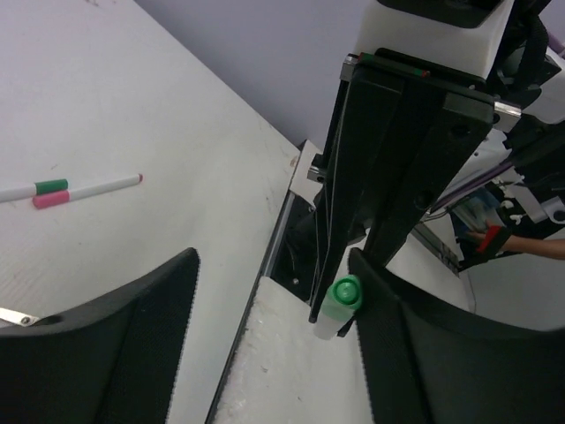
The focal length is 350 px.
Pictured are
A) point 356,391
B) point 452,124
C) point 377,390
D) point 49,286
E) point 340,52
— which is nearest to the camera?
point 377,390

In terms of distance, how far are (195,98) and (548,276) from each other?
7.956ft

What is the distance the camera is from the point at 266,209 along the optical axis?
1.879 ft

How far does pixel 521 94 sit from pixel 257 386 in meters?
0.375

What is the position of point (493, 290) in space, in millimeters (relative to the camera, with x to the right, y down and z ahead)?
(1408, 516, 2332)

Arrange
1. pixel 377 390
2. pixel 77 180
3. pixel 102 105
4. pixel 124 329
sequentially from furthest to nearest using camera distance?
pixel 102 105 > pixel 77 180 > pixel 377 390 > pixel 124 329

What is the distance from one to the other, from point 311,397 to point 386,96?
1.322ft

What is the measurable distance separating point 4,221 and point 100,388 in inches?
12.89

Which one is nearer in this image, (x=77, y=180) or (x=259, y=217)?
(x=77, y=180)

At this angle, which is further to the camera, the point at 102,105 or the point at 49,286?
the point at 102,105

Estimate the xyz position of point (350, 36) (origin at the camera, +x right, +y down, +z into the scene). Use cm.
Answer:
(11.4, -32.8, 63.0)

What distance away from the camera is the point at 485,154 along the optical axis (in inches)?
17.23

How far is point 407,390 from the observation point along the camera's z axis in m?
0.084

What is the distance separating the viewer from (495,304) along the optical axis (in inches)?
89.64

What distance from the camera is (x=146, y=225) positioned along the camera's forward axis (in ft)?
1.340

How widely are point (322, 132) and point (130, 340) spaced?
0.717m

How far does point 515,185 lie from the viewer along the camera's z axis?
0.749 meters

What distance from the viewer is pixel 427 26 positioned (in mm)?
139

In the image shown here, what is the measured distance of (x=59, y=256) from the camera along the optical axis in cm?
32.8

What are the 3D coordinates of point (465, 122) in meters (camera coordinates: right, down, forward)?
(0.071, -0.037, 0.136)

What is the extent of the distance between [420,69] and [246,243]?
0.388 m

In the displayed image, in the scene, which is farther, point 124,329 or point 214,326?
point 214,326

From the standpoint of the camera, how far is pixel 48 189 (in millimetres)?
345
